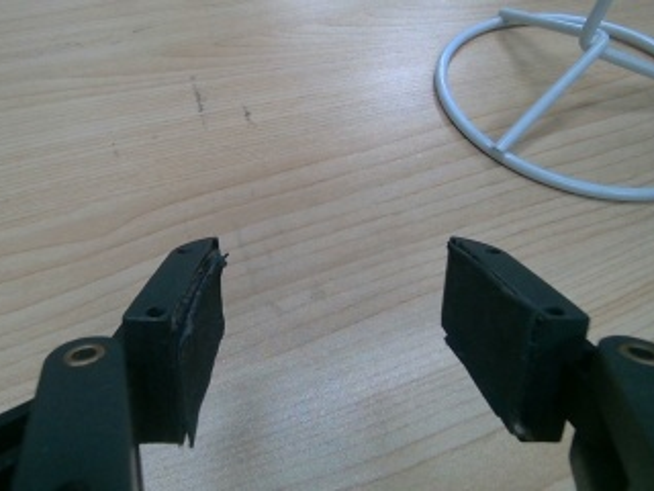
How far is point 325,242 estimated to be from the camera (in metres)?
0.17

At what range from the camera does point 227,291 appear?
155 millimetres

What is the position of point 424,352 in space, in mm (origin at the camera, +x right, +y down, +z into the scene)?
(31, 35, 148)

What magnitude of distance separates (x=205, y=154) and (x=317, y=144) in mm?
50

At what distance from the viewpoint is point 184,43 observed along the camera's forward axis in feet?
0.78

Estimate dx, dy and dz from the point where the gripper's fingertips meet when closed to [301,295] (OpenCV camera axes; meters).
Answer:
(-0.009, 0.011, 0.043)

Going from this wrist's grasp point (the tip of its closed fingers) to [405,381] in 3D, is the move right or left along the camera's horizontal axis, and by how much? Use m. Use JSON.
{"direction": "right", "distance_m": 0.024}

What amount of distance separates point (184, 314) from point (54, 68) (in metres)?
0.21

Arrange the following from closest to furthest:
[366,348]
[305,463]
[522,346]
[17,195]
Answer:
[522,346] → [305,463] → [366,348] → [17,195]

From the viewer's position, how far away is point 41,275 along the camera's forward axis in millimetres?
152

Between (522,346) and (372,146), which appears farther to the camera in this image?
(372,146)

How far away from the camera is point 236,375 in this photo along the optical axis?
139 millimetres

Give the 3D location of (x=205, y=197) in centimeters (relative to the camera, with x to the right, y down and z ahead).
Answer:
(-5.0, -2.0, 17.8)

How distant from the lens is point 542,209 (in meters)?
0.19

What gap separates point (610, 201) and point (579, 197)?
1.2 cm

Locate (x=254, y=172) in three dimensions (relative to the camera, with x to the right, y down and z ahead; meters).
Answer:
(-0.031, -0.031, 0.187)

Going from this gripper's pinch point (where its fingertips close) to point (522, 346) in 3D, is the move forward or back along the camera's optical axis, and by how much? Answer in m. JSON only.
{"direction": "back", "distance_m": 0.036}

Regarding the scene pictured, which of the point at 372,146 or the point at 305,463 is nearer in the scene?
the point at 305,463

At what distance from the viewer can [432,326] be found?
6.05 inches

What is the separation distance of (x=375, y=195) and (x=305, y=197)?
29 millimetres

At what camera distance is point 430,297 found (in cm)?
16.0

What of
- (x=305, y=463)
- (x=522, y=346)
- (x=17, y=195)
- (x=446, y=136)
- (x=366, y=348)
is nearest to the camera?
(x=522, y=346)

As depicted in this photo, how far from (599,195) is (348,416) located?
138 mm

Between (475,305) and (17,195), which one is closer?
(475,305)

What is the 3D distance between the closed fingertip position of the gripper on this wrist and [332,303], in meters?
0.04

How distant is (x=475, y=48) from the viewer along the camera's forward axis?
0.25 meters

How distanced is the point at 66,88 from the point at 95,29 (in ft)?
0.17
